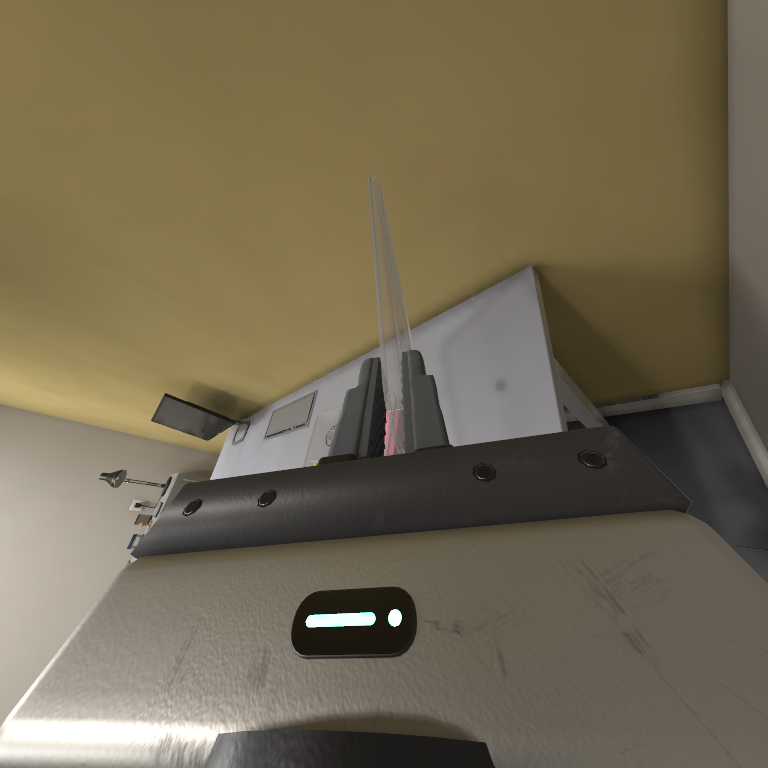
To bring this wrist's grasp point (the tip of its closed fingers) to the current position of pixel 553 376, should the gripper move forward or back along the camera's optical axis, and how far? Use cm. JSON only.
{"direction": "forward", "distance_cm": 21.8}

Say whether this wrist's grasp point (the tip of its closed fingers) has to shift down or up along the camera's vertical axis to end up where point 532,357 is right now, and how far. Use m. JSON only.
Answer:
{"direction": "up", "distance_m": 0.031}

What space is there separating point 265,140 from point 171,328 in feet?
2.183

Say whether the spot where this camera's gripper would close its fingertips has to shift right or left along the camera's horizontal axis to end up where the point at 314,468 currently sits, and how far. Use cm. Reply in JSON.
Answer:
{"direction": "left", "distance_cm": 2.4}

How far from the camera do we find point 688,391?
2.424 feet

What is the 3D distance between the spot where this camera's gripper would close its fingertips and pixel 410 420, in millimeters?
60

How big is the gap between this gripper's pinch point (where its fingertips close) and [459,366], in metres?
0.372

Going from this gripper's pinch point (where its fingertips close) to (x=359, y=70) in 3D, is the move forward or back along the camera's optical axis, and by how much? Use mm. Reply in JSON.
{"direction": "forward", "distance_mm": 141}

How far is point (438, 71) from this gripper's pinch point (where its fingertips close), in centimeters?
35.5

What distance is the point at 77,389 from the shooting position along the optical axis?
57.46 inches

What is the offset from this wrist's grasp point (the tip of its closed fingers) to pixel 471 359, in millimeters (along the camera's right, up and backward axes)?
(151, 36, -332)

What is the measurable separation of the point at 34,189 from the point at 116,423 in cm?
234.3

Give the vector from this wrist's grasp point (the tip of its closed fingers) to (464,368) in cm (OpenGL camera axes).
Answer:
(14.0, 2.0, -33.5)

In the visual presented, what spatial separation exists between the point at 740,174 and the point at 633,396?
67.4 centimetres

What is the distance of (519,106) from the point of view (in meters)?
0.302

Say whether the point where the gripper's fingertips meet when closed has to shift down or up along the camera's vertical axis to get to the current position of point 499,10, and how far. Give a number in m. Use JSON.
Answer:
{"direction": "up", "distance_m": 0.337}

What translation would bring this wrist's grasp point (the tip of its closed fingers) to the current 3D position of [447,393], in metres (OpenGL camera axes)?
(0.110, -0.026, -0.341)

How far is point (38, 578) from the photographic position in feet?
6.393

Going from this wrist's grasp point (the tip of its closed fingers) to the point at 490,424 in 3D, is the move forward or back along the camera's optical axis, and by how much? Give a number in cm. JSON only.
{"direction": "forward", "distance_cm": 25.4}

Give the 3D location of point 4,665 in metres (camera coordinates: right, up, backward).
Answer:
(-2.498, -1.853, -1.777)
